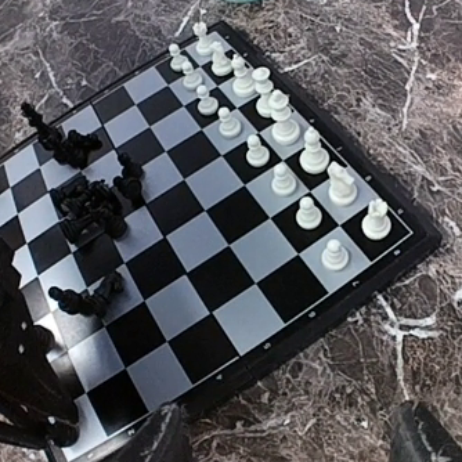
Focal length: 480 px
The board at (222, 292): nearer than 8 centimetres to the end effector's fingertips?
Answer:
No.
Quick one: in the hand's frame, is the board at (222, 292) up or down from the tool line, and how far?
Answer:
9.2 centimetres down.
